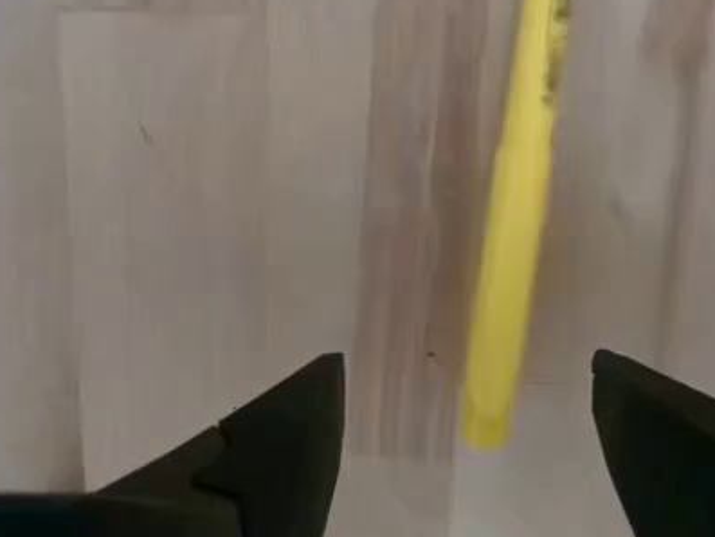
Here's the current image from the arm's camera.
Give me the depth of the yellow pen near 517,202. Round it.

Approx. 0.12 m.

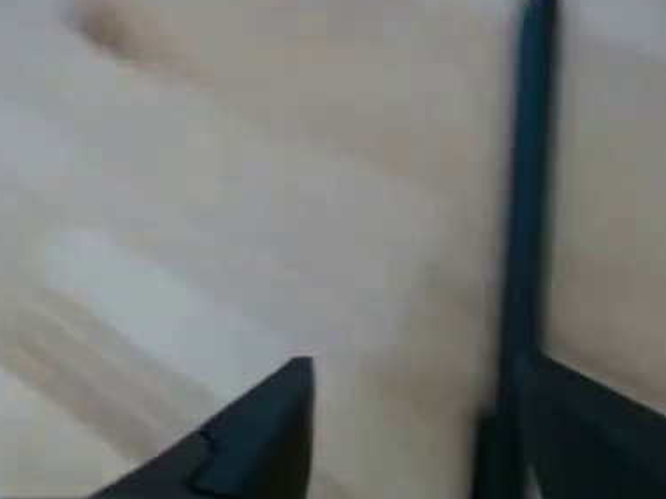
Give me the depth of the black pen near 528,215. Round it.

Approx. 0.12 m.

